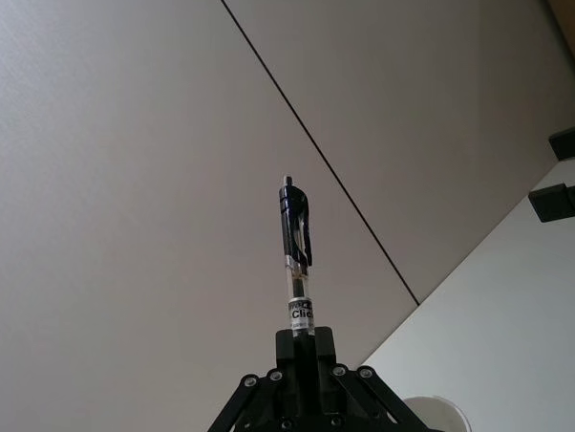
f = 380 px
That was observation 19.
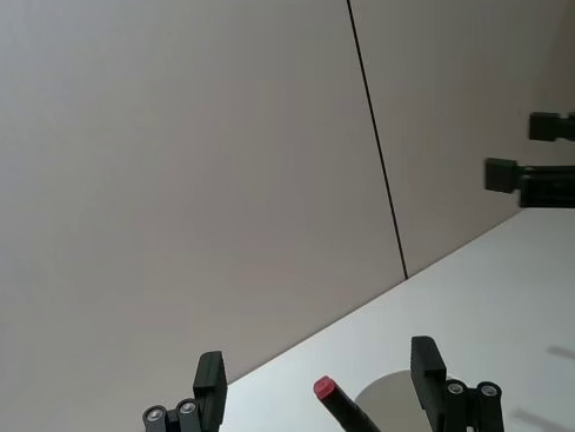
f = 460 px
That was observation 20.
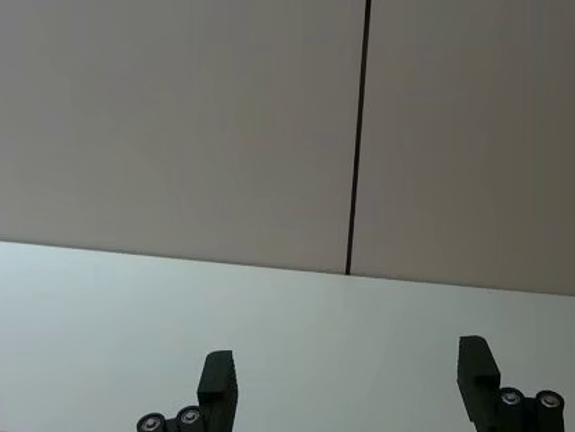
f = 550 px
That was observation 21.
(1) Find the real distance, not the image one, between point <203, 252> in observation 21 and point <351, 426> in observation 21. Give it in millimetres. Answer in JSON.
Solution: {"answer_mm": 260}
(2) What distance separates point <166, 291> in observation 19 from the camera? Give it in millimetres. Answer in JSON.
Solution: {"answer_mm": 487}
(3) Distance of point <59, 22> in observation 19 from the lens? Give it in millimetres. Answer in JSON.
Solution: {"answer_mm": 430}
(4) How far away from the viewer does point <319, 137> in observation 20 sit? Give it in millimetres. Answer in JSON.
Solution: {"answer_mm": 557}
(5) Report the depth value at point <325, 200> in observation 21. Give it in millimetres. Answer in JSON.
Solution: {"answer_mm": 542}
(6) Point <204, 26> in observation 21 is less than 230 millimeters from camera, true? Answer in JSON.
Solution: {"answer": false}
